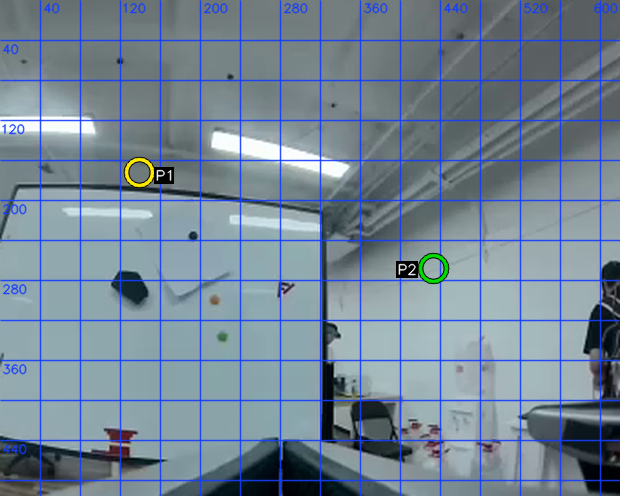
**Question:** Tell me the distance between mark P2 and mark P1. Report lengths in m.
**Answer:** about 4.05 meters

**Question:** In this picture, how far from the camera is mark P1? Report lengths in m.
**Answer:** about 3.46 meters

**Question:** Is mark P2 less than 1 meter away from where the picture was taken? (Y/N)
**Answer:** N

